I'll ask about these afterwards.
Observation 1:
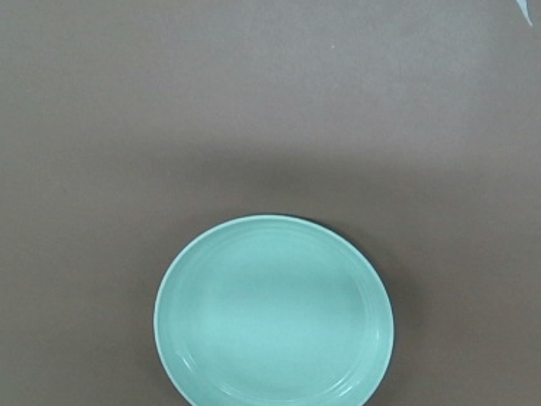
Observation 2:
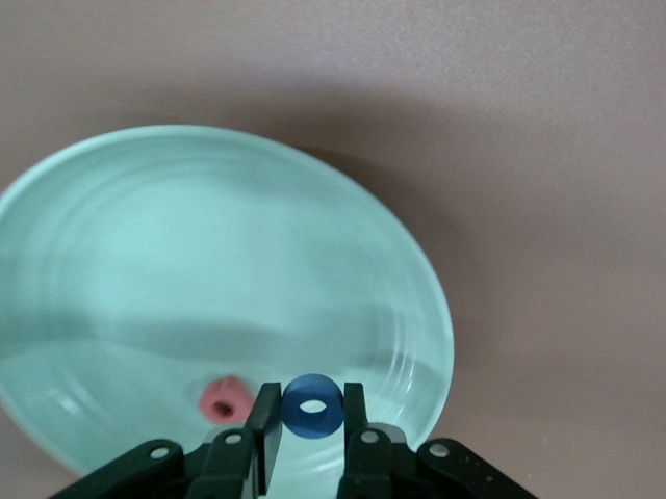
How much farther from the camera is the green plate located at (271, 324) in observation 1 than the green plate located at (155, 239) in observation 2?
30.8 centimeters
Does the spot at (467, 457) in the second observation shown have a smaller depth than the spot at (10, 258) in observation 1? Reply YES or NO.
YES
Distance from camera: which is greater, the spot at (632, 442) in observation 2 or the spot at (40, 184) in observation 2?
the spot at (632, 442) in observation 2
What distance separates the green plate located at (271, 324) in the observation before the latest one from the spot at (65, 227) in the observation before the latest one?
19.6 centimeters
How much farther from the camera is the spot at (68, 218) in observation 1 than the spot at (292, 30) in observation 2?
34.6 centimeters
